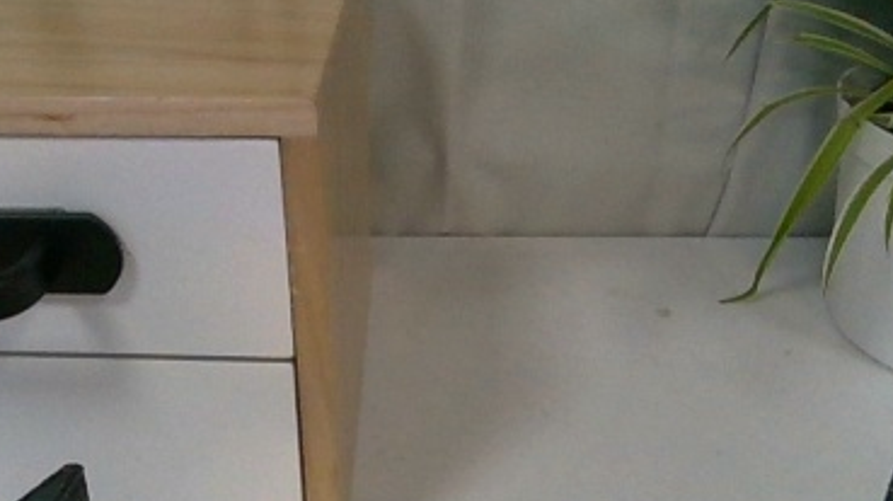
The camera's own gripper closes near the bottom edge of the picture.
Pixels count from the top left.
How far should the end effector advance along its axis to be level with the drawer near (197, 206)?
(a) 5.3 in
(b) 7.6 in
b
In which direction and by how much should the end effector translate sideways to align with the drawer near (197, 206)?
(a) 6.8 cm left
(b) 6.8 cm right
a
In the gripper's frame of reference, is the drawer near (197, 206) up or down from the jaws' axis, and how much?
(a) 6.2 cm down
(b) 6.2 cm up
a
